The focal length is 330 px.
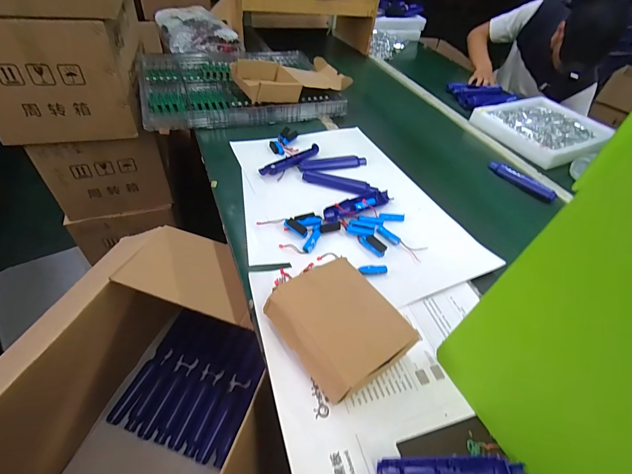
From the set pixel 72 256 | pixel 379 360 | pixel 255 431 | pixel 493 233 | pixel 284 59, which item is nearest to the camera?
pixel 379 360

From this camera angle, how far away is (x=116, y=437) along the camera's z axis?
0.710 metres

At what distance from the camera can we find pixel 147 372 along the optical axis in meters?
0.809

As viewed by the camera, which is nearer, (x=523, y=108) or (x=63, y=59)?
(x=63, y=59)

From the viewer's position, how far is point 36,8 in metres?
0.691

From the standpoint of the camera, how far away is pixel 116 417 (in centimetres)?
73.3

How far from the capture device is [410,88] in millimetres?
1163

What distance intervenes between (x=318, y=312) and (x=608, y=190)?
0.333 m

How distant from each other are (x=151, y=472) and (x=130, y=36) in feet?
3.662

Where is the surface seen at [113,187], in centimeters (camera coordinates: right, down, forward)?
(-66.9, -16.5, 110.0)

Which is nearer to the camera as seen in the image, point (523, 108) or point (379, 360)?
point (379, 360)

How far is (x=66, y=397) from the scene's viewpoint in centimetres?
61.4

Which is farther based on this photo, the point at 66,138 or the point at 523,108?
the point at 523,108

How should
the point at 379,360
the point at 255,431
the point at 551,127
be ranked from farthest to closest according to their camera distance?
the point at 551,127 > the point at 255,431 > the point at 379,360

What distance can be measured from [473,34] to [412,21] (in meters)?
0.286

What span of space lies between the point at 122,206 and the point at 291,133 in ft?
2.321

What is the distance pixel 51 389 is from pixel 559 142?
129.9 cm

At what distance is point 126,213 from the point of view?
1180 millimetres

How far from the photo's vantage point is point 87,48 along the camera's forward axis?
0.785 metres

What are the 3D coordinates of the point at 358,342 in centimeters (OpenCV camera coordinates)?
(5.6, 13.7, 43.2)

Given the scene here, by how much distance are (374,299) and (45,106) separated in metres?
0.941

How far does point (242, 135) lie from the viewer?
2.749ft

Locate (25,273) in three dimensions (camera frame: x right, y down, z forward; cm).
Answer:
(-110.2, 13.8, 126.0)
